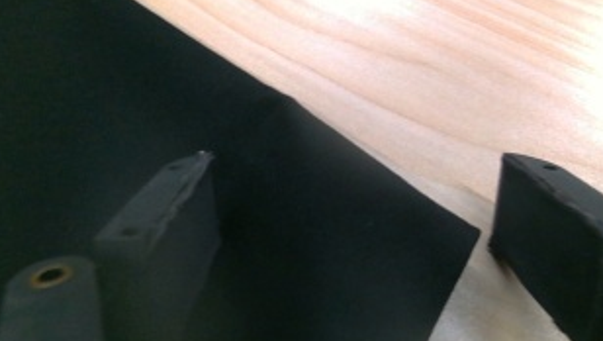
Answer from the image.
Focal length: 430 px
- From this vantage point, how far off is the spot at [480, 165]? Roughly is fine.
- 12 centimetres
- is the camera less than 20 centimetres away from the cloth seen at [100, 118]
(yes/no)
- yes
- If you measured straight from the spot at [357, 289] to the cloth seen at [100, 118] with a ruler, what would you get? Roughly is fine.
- 9 centimetres
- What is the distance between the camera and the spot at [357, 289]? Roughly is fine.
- 9 centimetres
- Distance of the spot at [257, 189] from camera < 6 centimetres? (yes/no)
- no
